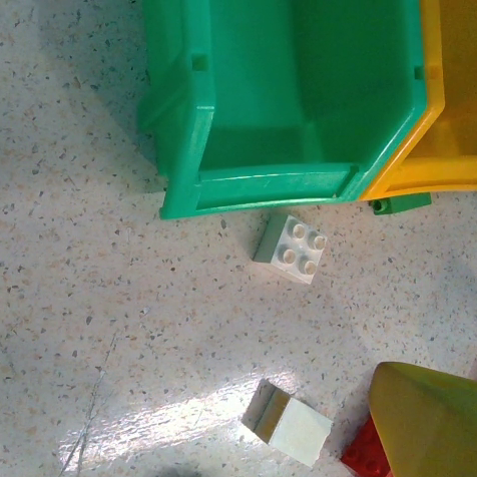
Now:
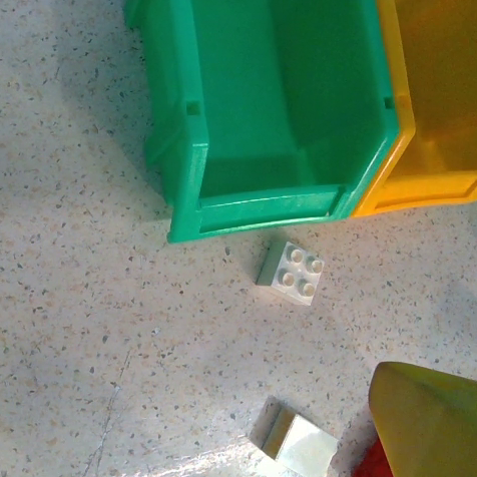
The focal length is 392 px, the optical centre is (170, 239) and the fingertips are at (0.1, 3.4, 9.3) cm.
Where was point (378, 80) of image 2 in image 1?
[409, 47]
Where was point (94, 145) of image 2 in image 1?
[76, 102]
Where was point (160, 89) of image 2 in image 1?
[160, 38]
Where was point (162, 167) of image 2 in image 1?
[156, 131]
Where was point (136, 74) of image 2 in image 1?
[125, 19]
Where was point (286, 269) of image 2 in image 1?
[287, 246]
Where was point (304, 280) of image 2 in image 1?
[305, 257]
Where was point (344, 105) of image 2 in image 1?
[364, 75]
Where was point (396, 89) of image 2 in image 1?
[428, 58]
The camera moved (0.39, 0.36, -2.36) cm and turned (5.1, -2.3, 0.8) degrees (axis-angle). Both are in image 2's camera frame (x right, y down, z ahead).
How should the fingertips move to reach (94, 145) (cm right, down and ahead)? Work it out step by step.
Same point in image 1: (76, 102)
Lens distortion: small
With the camera's turn undone = (76, 102) rotated by (-5.1, 2.3, -0.8) degrees = (93, 142)
Shift in y = 142 - 145 = -3 px, too small to triangulate
Depth by eye ≈ 23.7 cm
Right of the camera = (x - centre x) · depth / focal length = (94 - 170) · 23.7 / 392 = -4.6 cm
Down from the camera = (y - centre y) · depth / focal length = (145 - 239) · 23.7 / 392 = -5.7 cm
Offset = (right, down, depth) - fingertips = (-4.6, -5.7, 23.7) - (0.1, 3.4, 9.3) = (-4.7, -9.1, 14.4) cm
Between the fingers? no
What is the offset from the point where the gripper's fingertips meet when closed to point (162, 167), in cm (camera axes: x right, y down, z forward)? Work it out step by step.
Same point in image 1: (156, 131)
Lens distortion: small
With the camera's turn undone = (156, 131) rotated by (-5.1, 2.3, -0.8) degrees = (171, 168)
Shift in x = 171 - 162 = 9 px, too small to triangulate
Depth by eye ≈ 23.7 cm
Right of the camera = (x - centre x) · depth / focal length = (162 - 170) · 23.7 / 392 = -0.5 cm
Down from the camera = (y - centre y) · depth / focal length = (167 - 239) · 23.7 / 392 = -4.4 cm
Offset = (right, down, depth) - fingertips = (-0.5, -4.4, 23.7) - (0.1, 3.4, 9.3) = (-0.6, -7.8, 14.4) cm
Between the fingers? no
